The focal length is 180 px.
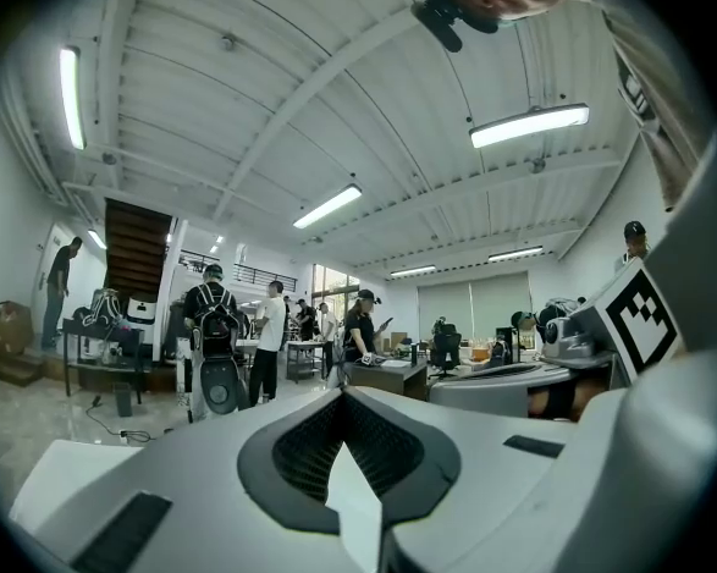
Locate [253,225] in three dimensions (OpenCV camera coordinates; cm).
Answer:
(-188.9, -112.9, 295.9)

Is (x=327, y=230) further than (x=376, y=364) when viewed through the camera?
Yes

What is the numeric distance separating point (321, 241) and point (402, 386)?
241.4cm

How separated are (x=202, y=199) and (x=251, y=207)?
79.4 cm

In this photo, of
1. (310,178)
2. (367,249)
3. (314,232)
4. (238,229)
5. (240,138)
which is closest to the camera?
(240,138)

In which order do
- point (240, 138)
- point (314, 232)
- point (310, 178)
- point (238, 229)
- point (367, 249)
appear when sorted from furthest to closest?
1. point (367, 249)
2. point (314, 232)
3. point (238, 229)
4. point (310, 178)
5. point (240, 138)

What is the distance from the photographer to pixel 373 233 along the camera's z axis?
3407 millimetres

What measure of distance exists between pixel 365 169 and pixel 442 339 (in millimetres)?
3052

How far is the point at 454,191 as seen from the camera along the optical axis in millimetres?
2035

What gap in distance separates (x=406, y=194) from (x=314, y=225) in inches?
64.22

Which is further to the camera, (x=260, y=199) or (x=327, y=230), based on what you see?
(x=327, y=230)

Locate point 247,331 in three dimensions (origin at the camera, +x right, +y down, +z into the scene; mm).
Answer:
(-2046, 832, 2993)

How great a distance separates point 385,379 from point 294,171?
2376 mm

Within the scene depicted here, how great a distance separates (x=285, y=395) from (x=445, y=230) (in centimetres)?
386.7

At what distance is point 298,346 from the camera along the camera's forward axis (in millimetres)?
3191

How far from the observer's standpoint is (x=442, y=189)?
2.13 meters

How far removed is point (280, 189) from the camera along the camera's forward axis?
7.262 ft

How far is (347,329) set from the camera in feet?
5.89

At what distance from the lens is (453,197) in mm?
2072

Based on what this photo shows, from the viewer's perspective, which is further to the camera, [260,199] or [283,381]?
[283,381]

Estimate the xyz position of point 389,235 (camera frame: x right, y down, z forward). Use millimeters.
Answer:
(586, -980, 3440)

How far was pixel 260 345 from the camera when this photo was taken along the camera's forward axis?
2.01 metres

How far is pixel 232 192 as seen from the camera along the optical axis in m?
1.84
